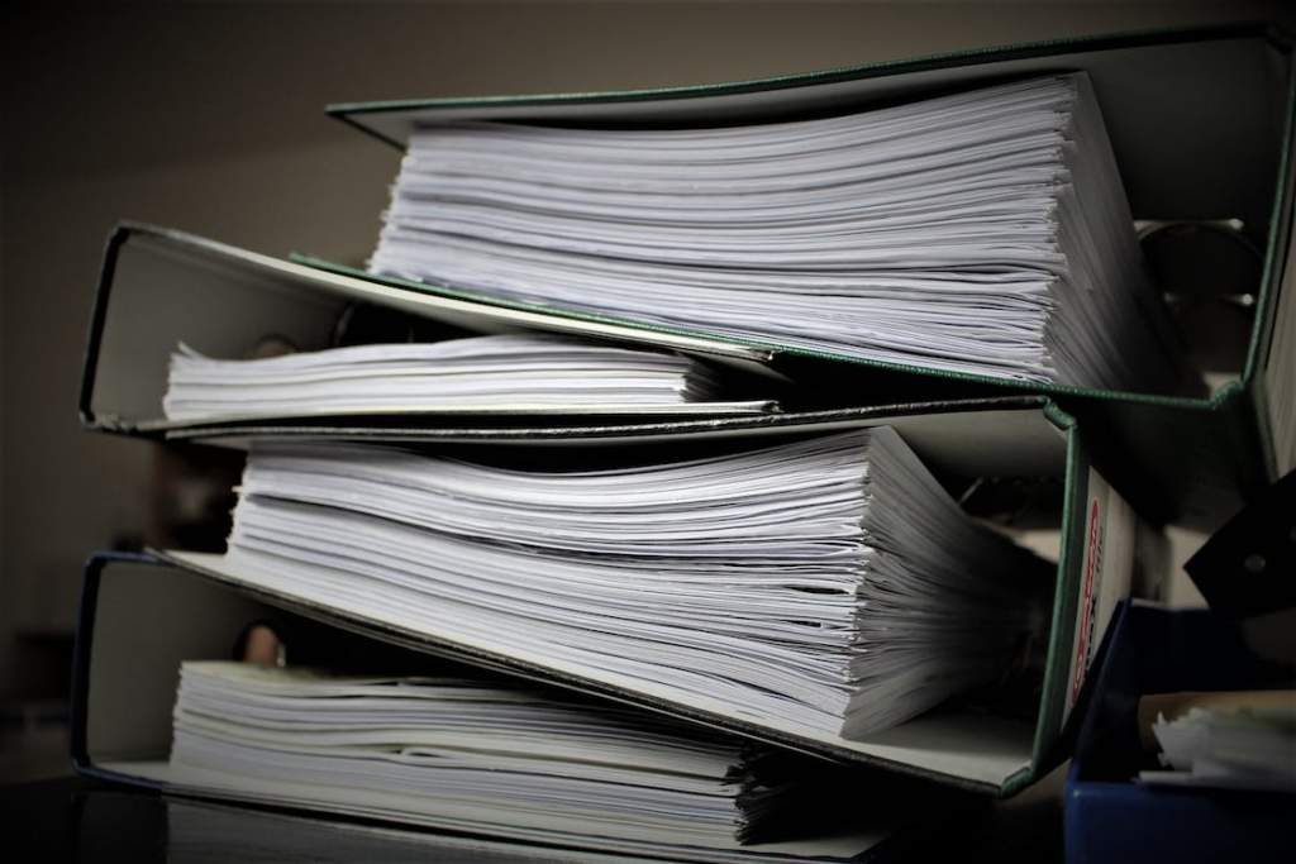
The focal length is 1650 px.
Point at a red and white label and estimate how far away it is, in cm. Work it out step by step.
Position in the image: (1086, 601)
Endpoints: (1073, 702), (1096, 500)
Apparent size = √((1096 - 1073)² + (702 - 500)²) = 203 px
True size ≈ 5.3 cm
Distance = focal length × true size / apparent size = 1650 × 5.3 / 203 = 43.1 cm
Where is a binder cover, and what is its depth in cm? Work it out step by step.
Position in the image: (946, 445)
Endpoints: (167, 554), (1132, 578)
Apparent size = √((1132 - 167)² + (578 - 554)²) = 965 px
True size ≈ 25.3 cm
Distance = focal length × true size / apparent size = 1650 × 25.3 / 965 = 43.3 cm
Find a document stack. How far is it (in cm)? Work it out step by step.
Position in the image: (665, 569)
Endpoints: (237, 524), (1040, 614)
Apparent size = √((1040 - 237)² + (614 - 524)²) = 808 px
True size ≈ 22.3 cm
Distance = focal length × true size / apparent size = 1650 × 22.3 / 808 = 45.5 cm
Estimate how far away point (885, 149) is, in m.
0.447
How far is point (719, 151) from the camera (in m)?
0.471
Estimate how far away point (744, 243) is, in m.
0.462
